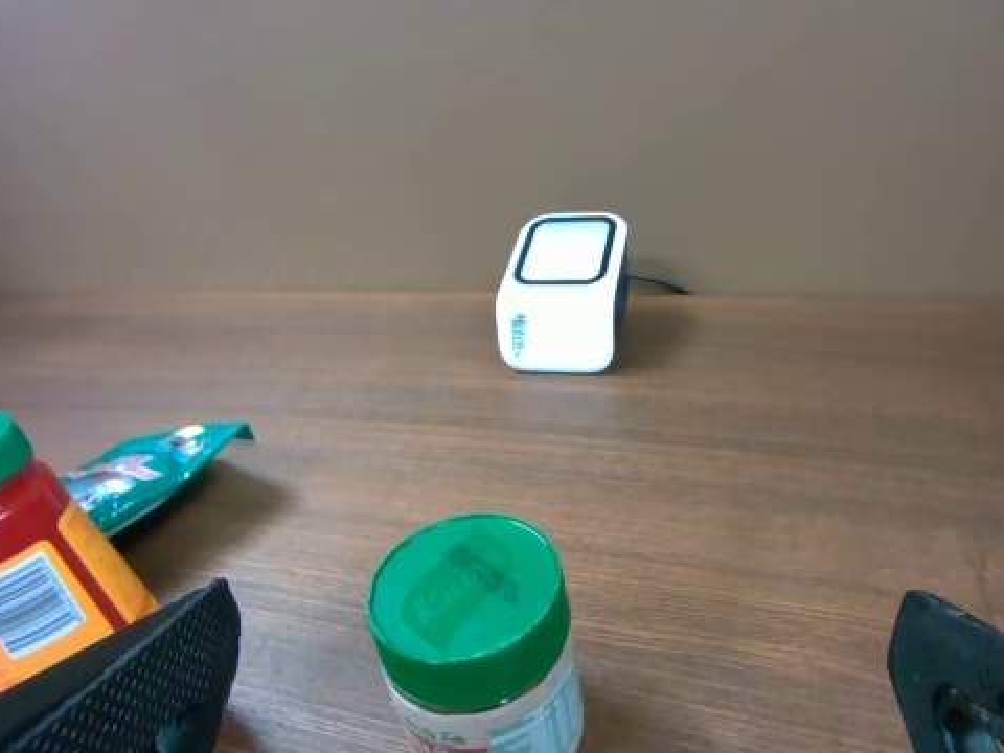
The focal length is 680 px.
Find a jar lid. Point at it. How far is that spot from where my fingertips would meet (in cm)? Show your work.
Where the fingertips would meet: pixel (563, 623), depth ≈ 9.5 cm
Jar lid: pixel (467, 605), depth ≈ 21.5 cm
Ahead = object depth - fingertip depth = 21.5 - 9.5 = 12.0 cm
Right of the fingertips ≈ -3.1 cm
Down from the fingertips ≈ 3.9 cm
Total distance = sqrt(ahead^2 + right^2 + down^2) = sqrt(12.0^2 + (-3.1)^2 + 3.9^2) = 13.0 cm
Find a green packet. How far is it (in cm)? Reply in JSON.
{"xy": [122, 484], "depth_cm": 36.9}
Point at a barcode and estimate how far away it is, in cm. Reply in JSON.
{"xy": [24, 605], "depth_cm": 25.0}
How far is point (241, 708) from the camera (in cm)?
28.8
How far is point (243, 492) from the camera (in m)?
0.43
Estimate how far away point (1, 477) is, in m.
0.24
